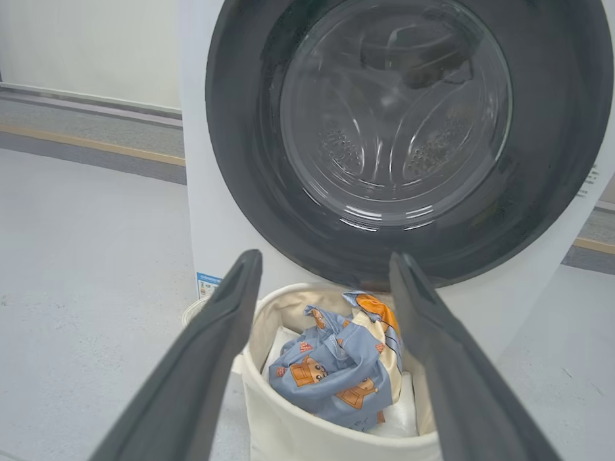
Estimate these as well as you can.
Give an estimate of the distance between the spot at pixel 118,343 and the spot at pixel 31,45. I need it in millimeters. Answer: 1579mm
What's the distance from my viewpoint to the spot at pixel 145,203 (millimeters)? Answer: 1218mm
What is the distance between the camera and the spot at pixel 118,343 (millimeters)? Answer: 698mm
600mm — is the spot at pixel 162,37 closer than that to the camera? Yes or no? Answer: No
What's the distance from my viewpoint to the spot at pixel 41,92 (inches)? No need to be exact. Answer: 63in
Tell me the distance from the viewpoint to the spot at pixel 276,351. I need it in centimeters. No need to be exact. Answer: 54cm
